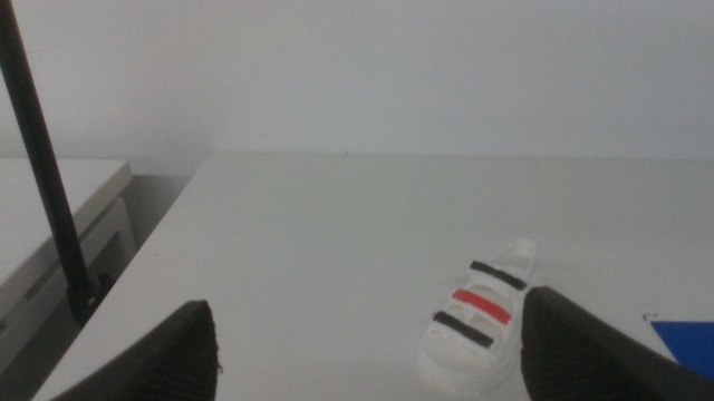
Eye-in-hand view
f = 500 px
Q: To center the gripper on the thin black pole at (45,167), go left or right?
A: Left.
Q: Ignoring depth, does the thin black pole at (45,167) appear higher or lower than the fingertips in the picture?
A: Higher.
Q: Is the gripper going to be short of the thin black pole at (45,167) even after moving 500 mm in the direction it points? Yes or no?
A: No.
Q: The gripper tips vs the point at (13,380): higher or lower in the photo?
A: Higher.
